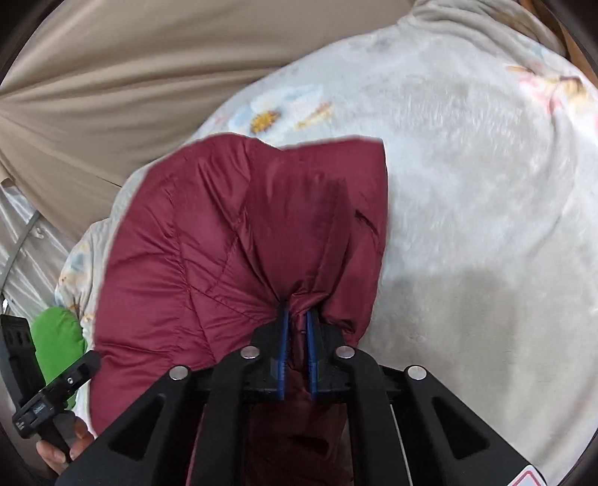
pixel (x=292, y=111) vs pixel (x=210, y=273) nearer camera	pixel (x=210, y=273)
greater camera distance (pixel (x=318, y=88), pixel (x=224, y=351))	pixel (x=318, y=88)
estimated depth of pixel (x=457, y=181) (metres)	0.123
